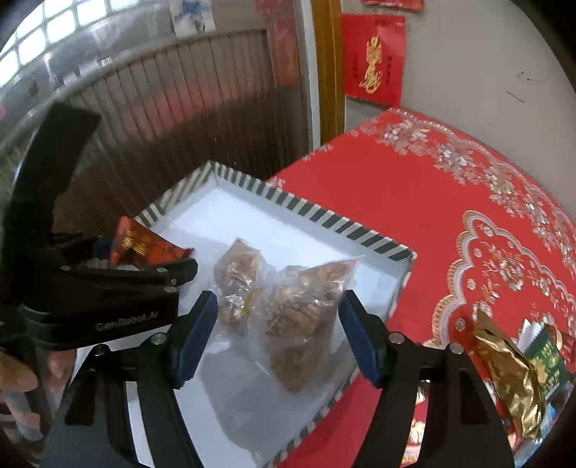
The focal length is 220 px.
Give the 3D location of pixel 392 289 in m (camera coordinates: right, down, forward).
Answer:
(0.079, 0.041, 0.151)

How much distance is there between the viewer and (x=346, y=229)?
0.164 m

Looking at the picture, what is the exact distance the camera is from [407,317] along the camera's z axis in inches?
5.69

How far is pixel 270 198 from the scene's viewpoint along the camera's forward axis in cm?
20.0

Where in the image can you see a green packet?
(544,356)

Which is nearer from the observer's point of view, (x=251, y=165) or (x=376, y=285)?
(x=376, y=285)

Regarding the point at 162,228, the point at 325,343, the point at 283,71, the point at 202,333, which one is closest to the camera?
the point at 202,333

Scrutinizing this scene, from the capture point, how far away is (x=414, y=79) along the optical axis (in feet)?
1.220

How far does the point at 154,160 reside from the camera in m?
0.325

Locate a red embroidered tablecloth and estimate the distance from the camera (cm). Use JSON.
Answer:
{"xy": [414, 201], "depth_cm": 22.2}

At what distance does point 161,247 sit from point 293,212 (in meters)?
0.119

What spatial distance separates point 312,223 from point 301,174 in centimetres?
10.3

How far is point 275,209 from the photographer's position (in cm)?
20.5

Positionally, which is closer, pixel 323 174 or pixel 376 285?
pixel 376 285

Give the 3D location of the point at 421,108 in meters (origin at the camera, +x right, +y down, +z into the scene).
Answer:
(0.334, -0.309, 0.410)

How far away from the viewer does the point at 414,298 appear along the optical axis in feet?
0.503

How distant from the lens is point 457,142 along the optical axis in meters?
0.322

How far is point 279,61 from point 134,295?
0.525m

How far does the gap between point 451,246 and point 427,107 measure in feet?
1.397

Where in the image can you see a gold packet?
[512,371]
